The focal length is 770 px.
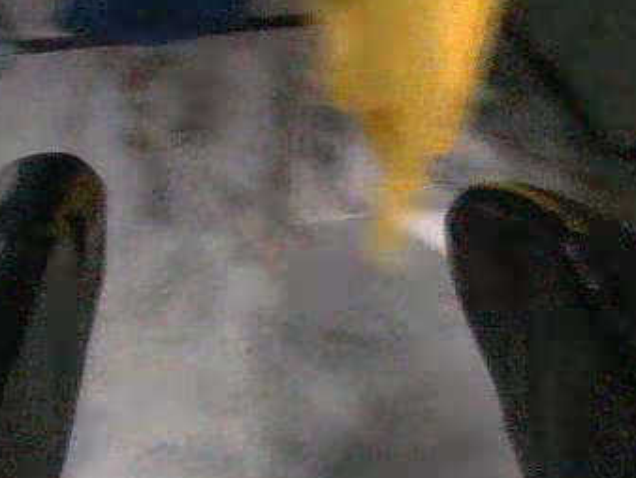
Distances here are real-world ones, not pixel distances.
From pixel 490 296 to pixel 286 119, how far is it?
91.5 centimetres

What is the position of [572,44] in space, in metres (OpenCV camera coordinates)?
(0.326, -0.252, 1.004)

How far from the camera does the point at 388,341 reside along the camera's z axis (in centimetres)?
85.5

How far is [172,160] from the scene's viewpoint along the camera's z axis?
921 mm

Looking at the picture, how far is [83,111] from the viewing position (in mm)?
933

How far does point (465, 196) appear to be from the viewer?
0.10m

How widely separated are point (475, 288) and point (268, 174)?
84.8 cm

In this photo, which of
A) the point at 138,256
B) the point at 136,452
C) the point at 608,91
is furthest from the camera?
the point at 608,91

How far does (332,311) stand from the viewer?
2.820ft

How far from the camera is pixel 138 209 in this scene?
87.4 cm

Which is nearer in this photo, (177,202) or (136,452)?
(136,452)

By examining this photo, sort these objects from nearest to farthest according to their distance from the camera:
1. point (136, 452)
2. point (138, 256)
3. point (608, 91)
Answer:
point (136, 452), point (138, 256), point (608, 91)

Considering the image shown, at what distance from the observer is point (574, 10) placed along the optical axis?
3.193 ft

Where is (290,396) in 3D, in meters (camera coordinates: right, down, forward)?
(-0.030, 0.158, 0.798)

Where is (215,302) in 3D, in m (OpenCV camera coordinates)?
(-0.112, 0.068, 0.835)

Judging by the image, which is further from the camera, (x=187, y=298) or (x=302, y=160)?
(x=302, y=160)

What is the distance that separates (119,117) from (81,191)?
2.933 feet

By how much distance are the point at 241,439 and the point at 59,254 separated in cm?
71.6

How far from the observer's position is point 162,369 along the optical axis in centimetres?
78.3

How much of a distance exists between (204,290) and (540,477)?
2.530 ft

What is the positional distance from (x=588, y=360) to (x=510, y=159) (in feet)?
3.23

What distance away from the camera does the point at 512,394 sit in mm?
89

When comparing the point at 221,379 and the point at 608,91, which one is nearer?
the point at 221,379
